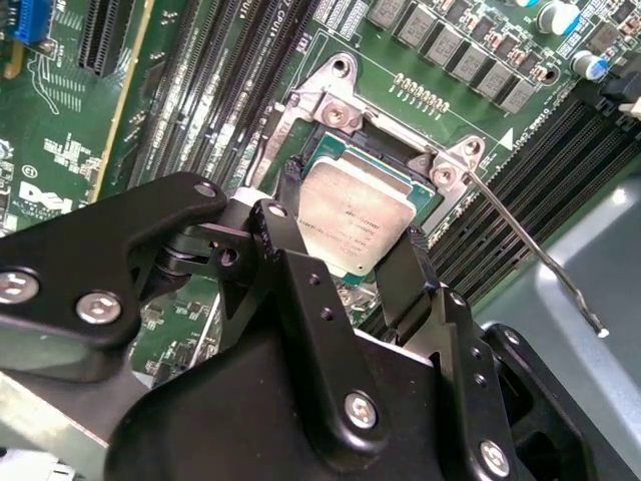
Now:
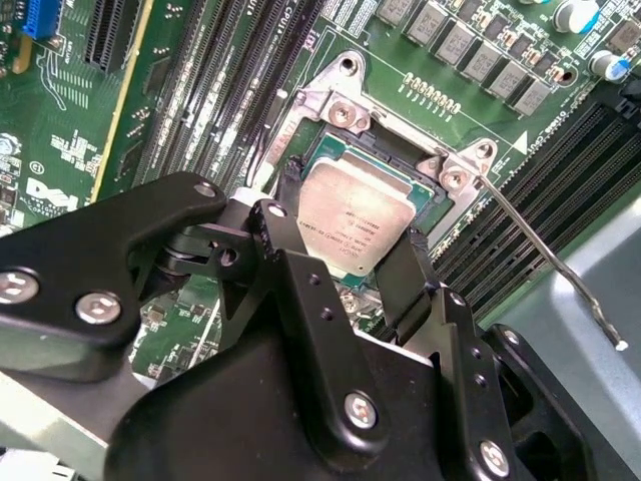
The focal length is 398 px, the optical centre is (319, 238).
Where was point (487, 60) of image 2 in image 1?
[474, 61]
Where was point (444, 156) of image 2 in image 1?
[433, 154]
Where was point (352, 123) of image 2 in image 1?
[345, 123]
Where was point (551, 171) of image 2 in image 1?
[535, 166]
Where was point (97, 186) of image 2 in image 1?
[97, 189]
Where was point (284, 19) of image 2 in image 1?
[277, 22]
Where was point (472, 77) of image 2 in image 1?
[460, 77]
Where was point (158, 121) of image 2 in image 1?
[153, 124]
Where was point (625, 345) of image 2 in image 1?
[606, 332]
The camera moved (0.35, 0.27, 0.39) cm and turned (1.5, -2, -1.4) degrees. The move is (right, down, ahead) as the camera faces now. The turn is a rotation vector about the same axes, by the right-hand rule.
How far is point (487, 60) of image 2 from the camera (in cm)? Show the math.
Same point in image 1: (474, 61)
Lens distortion: small
With the camera's turn undone = (474, 61) rotated by (-1.5, 2, 1.4) degrees = (493, 75)
Shift in y = 75 − 60 = 15 px
Pixels from centre = 75 − 238 = -163 px
Depth = (focal length × move down − pixels from centre × move ahead) ÷ shift = (398 × 0.27 − (-163) × 0.39) ÷ 15 = (107.46 − (-63.57)) ÷ 15 = 171.03 ÷ 15 = 11.4 cm
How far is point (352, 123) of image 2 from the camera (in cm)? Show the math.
Same point in image 1: (345, 123)
Lens distortion: small
With the camera's turn undone = (345, 123) rotated by (-1.5, 2, 1.4) degrees = (361, 135)
Shift in y = 135 − 123 = 12 px
Pixels from centre = 135 − 238 = -103 px
Depth = (focal length × move down − pixels from centre × move ahead) ÷ shift = (398 × 0.27 − (-103) × 0.39) ÷ 12 = (107.46 − (-40.17)) ÷ 12 = 147.63 ÷ 12 = 12.3 cm
